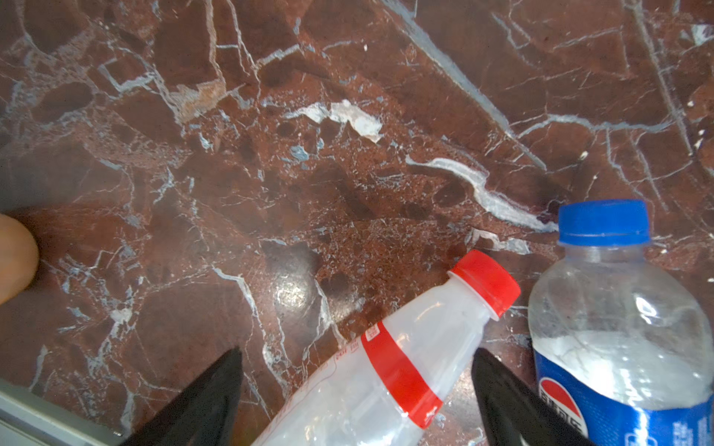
**Along the gripper's pointing direction, would the red cap lie beyond a 2 cm advance?**
Yes

**Estimate the gripper-frame move that brings the fingertips to the bottle at pixel (373, 395). Report lengths in cm. Digits only. Count right and down and forward as positive.**
0.9, 2.6, 0.5

**how far sideways is the red cap from the tool tip
Report lengths in cm. Digits only. Use signs: + is right.**
6.1

